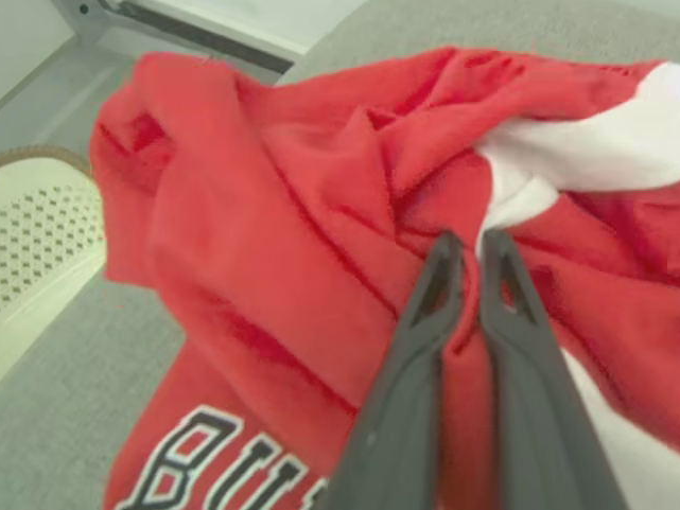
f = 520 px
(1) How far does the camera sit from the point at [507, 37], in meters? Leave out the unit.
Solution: 0.27
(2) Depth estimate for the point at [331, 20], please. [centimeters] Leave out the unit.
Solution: 57
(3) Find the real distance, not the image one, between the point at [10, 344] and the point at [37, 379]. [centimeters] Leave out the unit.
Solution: 51
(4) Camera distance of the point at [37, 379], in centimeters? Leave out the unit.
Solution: 22
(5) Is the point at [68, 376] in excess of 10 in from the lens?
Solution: No.
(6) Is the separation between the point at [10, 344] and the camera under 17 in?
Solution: No.
